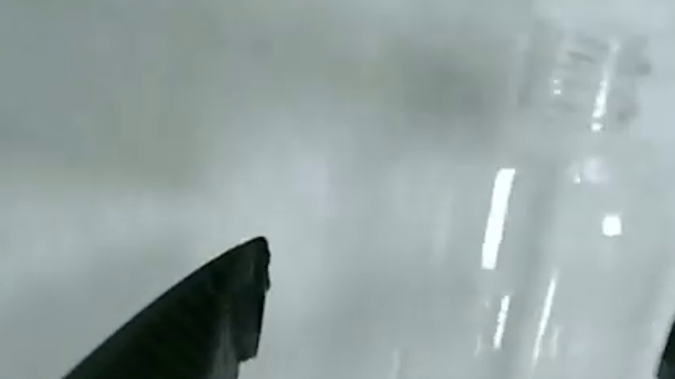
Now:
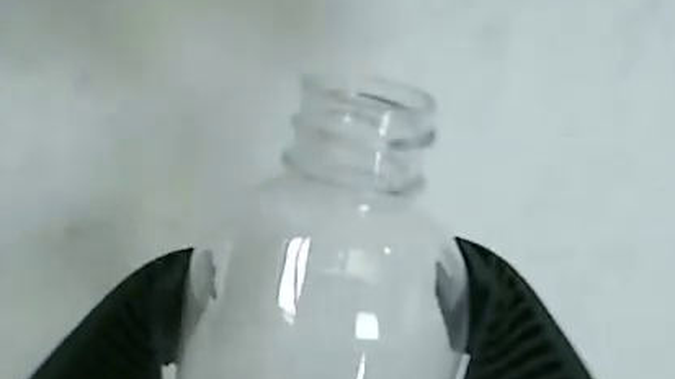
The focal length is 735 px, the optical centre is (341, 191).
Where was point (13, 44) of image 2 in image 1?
out of view
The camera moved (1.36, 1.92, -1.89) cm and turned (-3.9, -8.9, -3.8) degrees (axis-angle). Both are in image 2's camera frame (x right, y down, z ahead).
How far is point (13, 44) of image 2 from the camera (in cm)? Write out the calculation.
Match in image 1: out of view, so can't triangulate
Depth ≈ 15.7 cm
